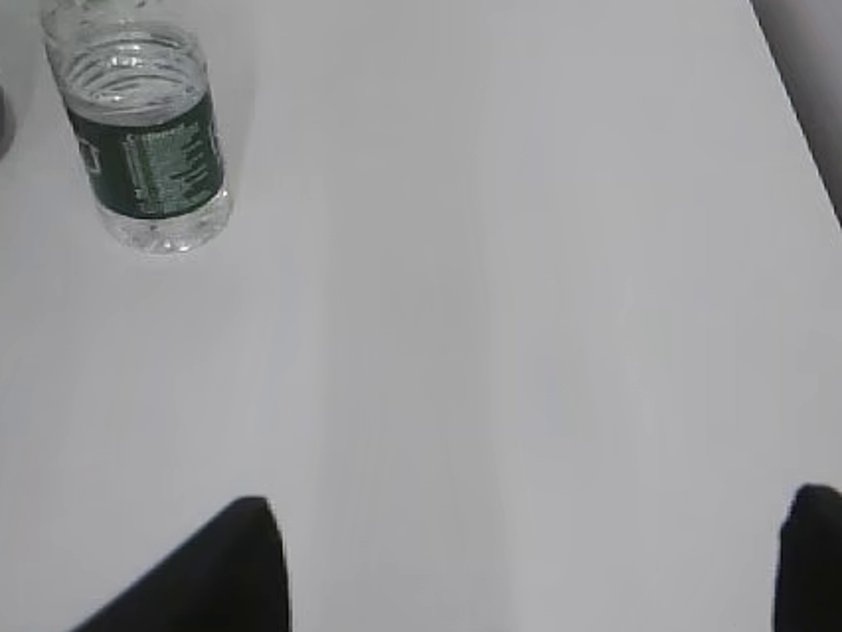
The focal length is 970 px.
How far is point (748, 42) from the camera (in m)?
0.626
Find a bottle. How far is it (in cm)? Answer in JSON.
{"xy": [125, 58], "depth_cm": 37.0}
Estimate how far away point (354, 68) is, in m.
0.555
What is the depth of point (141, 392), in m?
0.399
